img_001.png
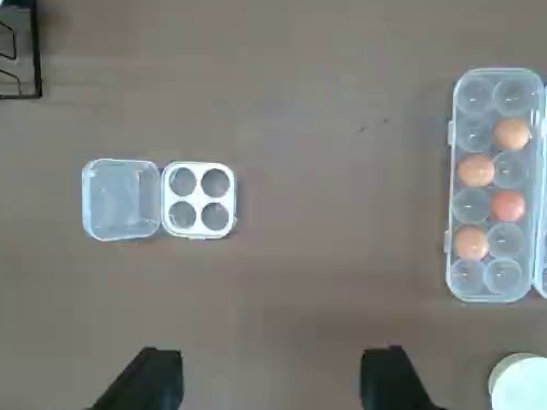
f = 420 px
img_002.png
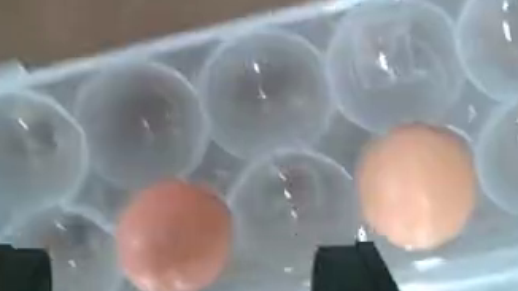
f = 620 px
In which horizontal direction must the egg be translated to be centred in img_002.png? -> left
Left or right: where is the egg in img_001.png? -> right
